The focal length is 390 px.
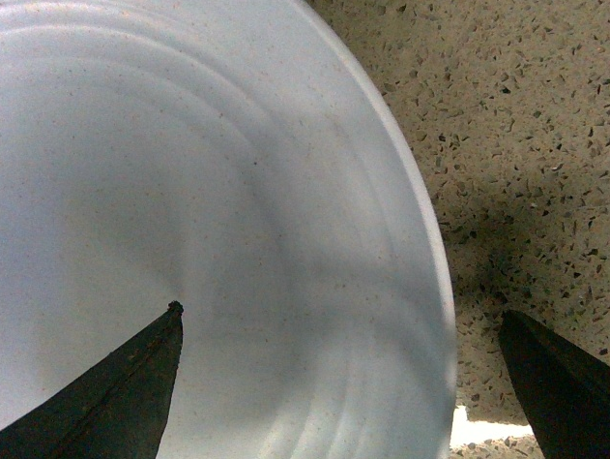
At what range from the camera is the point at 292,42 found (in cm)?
8.8

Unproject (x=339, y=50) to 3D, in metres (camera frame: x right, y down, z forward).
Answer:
(0.007, -0.038, 0.082)

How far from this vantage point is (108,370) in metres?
0.07

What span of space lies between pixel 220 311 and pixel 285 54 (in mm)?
71

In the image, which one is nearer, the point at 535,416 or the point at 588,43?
the point at 535,416

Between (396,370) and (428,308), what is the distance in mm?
20

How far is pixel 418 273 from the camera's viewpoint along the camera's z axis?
0.09 m

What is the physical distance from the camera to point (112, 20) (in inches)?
4.12

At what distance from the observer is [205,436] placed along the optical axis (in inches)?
4.47

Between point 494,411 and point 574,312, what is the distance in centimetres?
3.7

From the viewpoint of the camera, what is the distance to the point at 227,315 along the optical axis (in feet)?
0.37

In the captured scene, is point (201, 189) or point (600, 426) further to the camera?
point (201, 189)

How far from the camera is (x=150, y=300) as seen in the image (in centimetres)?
11.3

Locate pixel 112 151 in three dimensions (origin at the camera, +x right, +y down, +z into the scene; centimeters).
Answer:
(-5.6, -2.3, 11.3)

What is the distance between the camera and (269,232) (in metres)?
0.11

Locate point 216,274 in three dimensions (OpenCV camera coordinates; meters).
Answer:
(-0.026, 0.013, 0.111)

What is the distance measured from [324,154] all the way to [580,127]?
0.08 m

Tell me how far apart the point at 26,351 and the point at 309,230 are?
95 mm

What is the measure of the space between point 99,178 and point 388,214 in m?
0.08

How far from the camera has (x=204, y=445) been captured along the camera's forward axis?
0.373 feet

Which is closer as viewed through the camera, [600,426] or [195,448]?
[600,426]
